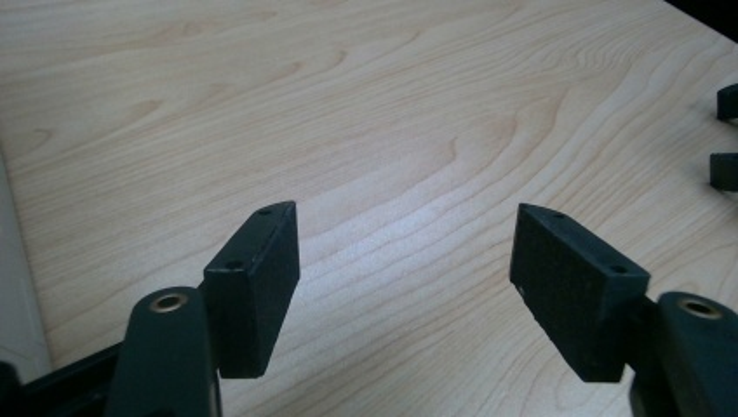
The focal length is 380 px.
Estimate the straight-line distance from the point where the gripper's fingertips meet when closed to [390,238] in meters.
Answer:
0.062

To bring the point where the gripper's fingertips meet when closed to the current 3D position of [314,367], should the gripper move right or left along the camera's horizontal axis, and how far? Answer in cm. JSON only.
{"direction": "left", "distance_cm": 3.0}

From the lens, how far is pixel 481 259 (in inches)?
6.91

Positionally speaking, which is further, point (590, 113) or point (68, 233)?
point (590, 113)

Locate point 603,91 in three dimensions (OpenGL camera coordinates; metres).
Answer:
(0.166, 0.084, -0.267)

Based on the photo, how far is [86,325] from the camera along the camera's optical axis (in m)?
0.136

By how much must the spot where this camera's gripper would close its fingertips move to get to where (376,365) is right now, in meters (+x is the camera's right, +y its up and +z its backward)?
(-0.007, -0.052, -0.030)

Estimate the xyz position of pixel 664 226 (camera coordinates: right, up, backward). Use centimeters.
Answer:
(16.0, -1.0, -20.4)

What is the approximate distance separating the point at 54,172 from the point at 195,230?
71 mm

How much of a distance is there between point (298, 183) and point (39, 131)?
0.416ft

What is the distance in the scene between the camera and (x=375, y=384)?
13.9 cm

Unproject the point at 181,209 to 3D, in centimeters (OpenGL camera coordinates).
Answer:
(-8.3, 0.0, -16.8)

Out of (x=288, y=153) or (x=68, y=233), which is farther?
(x=288, y=153)

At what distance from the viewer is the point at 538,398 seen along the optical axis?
145mm

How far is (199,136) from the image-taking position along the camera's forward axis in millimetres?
192

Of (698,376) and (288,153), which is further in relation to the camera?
(288,153)

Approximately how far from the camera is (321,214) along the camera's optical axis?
0.176 meters

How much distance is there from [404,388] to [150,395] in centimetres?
10.9

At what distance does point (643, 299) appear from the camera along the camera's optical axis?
0.068 metres

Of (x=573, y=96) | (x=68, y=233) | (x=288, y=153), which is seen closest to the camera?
(x=68, y=233)

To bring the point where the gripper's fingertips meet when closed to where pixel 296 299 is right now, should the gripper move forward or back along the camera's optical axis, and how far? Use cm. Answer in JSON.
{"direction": "forward", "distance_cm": 3.9}

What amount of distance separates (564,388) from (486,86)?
0.184 metres

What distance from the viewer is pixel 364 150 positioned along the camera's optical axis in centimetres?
20.3

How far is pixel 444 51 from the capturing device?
26.6 centimetres

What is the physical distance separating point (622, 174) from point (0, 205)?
30.1 centimetres

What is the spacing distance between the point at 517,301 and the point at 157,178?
173 millimetres

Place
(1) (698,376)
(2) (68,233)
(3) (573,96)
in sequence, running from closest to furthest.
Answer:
(1) (698,376)
(2) (68,233)
(3) (573,96)
